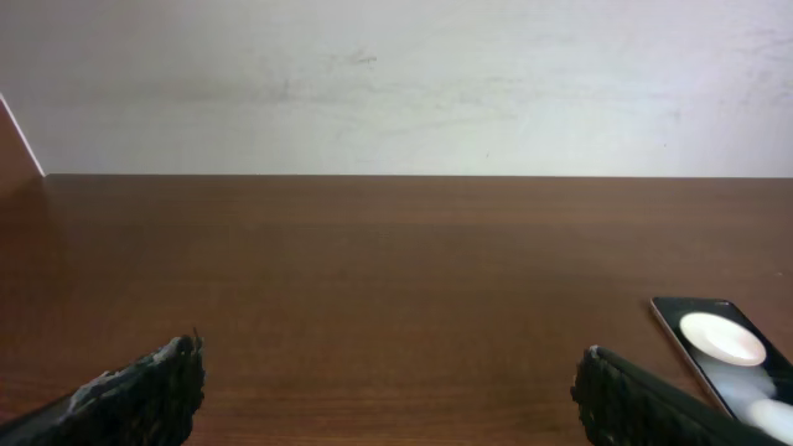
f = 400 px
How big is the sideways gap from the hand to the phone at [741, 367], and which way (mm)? right: 263
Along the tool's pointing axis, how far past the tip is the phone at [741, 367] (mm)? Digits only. 155
